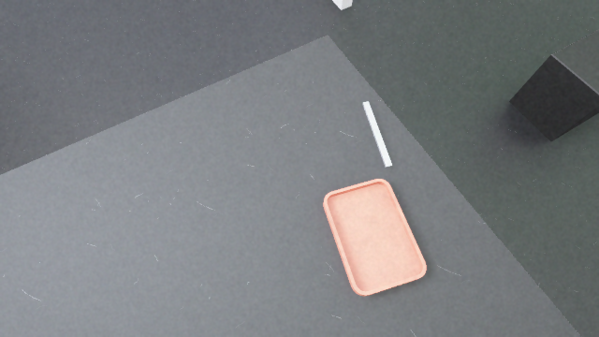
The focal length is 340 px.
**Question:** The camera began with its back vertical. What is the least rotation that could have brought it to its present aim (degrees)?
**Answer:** 64 deg

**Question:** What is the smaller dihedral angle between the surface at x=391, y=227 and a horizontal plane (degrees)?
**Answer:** 0 deg

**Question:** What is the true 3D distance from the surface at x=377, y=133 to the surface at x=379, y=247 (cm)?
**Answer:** 18.1 cm

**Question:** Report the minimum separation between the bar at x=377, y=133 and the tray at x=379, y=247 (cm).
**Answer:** 2.6 cm

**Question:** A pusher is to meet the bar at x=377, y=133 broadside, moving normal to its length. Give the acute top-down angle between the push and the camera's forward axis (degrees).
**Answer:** 78 deg

